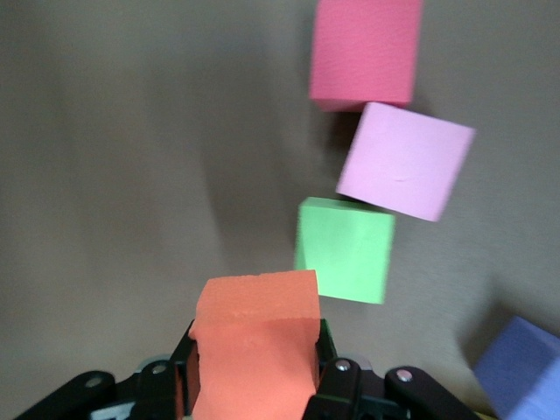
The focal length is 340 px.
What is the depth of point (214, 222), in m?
0.300
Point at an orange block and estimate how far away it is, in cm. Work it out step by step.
Location: (255, 328)
Edge pixels: (198, 345), (314, 345)
Span in pixels = 314 - 198 = 116 px
Real span ~ 4.6 cm
Depth = focal length * real span / span in pixels = 340 * 4.6 / 116 = 13.5 cm
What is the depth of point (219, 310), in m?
0.144
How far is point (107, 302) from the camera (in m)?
0.336
